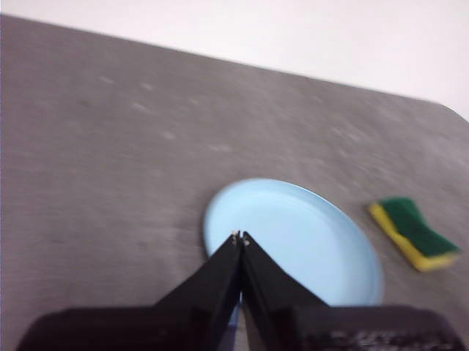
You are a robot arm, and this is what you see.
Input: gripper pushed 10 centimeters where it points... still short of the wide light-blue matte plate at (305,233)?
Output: Yep
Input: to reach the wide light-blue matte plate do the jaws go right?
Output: Yep
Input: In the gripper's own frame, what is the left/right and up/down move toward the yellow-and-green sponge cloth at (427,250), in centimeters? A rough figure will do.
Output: The gripper should go 24 centimeters to the right and 17 centimeters down.
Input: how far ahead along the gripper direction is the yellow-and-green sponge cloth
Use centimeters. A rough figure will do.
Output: About 26 centimeters, forward only.
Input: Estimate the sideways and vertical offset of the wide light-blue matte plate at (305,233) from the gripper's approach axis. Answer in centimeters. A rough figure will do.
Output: To center the wide light-blue matte plate at (305,233) on the tool axis, the gripper moves 8 centimeters to the right and 14 centimeters down.
